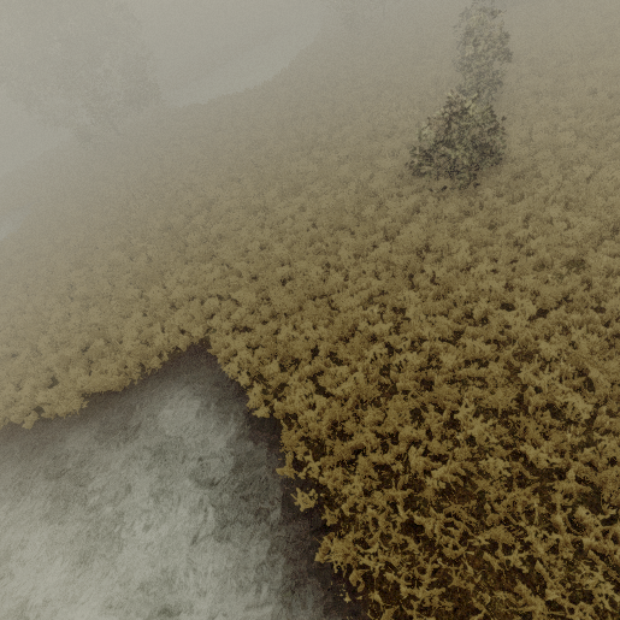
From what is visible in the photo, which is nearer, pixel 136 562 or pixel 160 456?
pixel 136 562

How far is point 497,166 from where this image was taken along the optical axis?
14868mm

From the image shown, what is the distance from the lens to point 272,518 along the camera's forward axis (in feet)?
26.4

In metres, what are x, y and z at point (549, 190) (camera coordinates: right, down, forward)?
(7.51, -3.76, 12.57)

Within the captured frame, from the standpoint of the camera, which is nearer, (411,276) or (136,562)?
(136,562)

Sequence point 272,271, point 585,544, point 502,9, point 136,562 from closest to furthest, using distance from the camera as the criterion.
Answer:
point 585,544 < point 136,562 < point 272,271 < point 502,9

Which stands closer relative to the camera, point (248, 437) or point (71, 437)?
point (248, 437)

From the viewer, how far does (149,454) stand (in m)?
10.2

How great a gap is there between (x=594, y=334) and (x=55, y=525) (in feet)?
45.1

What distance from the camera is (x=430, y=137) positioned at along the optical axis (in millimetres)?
14269

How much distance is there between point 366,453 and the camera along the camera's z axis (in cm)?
795

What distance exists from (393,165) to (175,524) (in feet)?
50.6

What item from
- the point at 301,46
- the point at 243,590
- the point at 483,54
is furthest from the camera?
the point at 301,46

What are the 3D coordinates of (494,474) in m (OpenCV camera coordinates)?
(3.37, 3.03, 7.25)

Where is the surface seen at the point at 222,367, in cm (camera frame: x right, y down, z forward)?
(-270, 176, 1160)

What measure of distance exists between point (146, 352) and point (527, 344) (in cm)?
1126

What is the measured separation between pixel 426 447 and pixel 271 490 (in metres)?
3.49

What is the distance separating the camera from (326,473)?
8096 millimetres

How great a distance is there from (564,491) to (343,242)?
31.0 feet

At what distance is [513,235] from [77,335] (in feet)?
51.4

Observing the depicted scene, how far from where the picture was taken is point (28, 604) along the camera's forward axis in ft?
27.1

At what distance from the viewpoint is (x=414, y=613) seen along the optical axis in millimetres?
5996

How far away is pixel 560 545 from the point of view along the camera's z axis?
6.31 m
